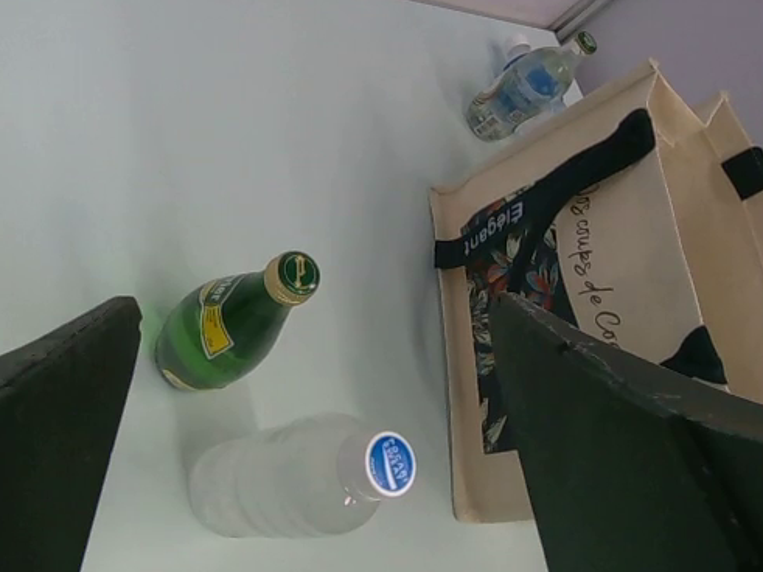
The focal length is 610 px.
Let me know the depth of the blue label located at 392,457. Looks like 28.7 centimetres.
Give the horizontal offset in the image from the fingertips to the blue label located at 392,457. It comes to 3.7 centimetres to the right.
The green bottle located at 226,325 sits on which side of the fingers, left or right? Going by the photo, left.
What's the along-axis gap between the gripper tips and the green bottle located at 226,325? Around 10.9 centimetres to go.
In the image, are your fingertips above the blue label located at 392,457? Yes.
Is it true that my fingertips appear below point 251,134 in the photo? Yes.
